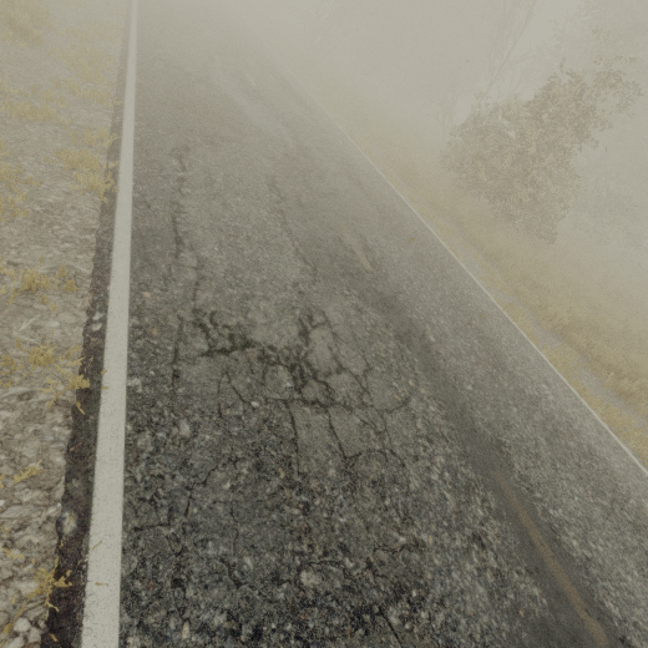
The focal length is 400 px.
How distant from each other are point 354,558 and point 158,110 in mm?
8320

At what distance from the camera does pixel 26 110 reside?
568cm

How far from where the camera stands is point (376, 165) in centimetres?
1384

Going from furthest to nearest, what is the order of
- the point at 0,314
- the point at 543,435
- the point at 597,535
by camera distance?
1. the point at 543,435
2. the point at 597,535
3. the point at 0,314

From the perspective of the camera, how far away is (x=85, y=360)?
3292 millimetres

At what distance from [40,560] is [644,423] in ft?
31.9

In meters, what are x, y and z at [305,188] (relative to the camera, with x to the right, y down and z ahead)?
(-0.36, -2.76, 7.96)

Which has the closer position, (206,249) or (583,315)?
(206,249)

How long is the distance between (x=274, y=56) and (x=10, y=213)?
71.0 feet

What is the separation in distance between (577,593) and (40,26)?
13302 millimetres

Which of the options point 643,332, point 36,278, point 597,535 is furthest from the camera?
point 643,332

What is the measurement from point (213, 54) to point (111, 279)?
1338cm

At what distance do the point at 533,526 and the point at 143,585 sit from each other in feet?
11.5

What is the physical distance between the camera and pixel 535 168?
1141cm

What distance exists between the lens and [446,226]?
11624mm

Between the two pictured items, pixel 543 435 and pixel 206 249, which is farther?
pixel 543 435

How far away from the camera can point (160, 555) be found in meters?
2.49

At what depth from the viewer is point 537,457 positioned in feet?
15.9

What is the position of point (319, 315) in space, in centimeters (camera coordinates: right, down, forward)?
(-5, -12, 493)

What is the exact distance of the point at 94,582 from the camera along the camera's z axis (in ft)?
7.47

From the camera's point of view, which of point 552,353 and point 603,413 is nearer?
point 603,413

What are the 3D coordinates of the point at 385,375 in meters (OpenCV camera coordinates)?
(0.72, 0.58, 4.65)

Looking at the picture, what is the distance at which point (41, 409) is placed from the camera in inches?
115
